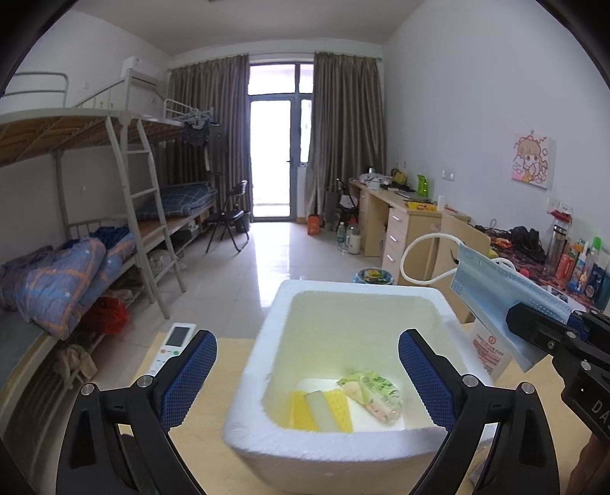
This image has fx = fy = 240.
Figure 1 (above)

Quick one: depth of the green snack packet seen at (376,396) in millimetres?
225 millimeters.

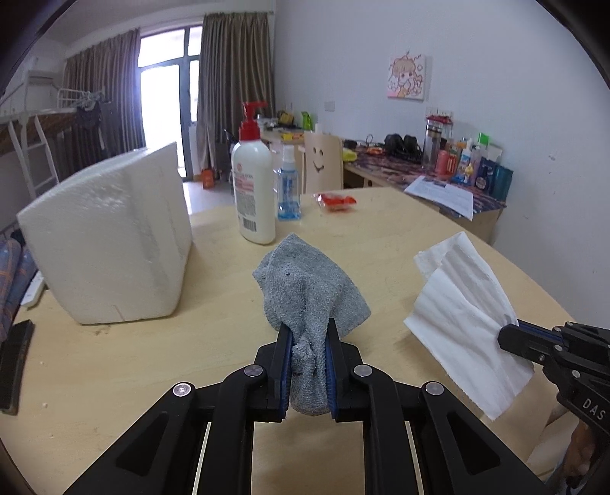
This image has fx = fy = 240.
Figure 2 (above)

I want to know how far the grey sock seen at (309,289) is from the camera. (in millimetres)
128 millimeters.

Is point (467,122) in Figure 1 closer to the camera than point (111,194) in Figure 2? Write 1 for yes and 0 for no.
0

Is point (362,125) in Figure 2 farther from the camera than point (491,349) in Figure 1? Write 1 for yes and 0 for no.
1

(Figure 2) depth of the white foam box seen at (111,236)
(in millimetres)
147 millimeters.

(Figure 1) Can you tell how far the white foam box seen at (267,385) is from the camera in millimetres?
128 millimeters.

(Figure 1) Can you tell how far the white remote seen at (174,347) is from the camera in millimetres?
318 millimeters.

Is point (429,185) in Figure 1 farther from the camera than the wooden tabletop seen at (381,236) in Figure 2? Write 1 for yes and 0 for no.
1

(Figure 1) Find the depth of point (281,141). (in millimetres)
3132 millimeters.

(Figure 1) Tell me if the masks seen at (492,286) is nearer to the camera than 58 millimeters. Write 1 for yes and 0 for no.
0

